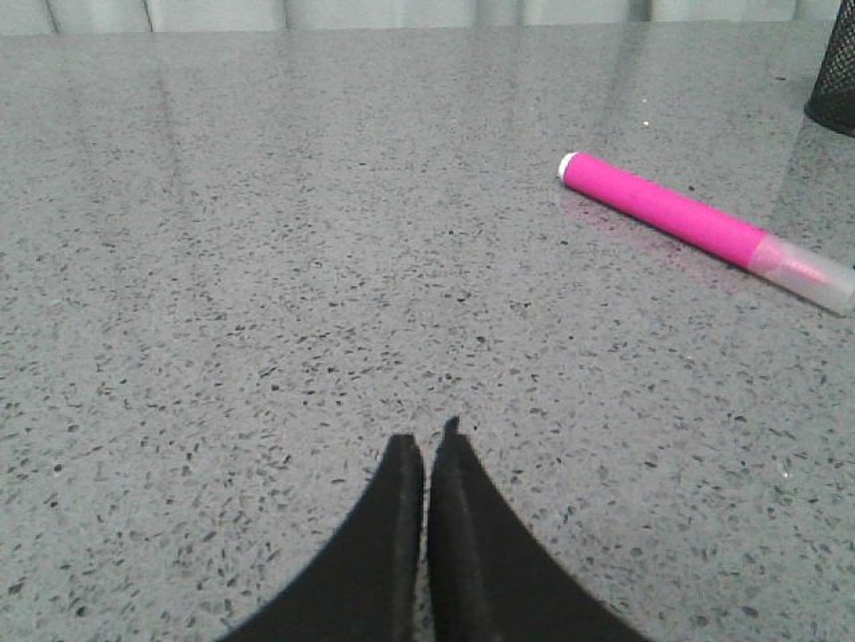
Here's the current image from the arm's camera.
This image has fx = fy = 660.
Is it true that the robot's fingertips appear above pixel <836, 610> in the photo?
Yep.
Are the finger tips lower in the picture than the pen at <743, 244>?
Yep.
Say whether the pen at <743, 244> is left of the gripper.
Nope
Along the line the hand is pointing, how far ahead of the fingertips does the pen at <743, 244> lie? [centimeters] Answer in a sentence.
Only counting the approach direction, the pen at <743, 244> is forward of the fingertip plane by 13.8 centimeters.
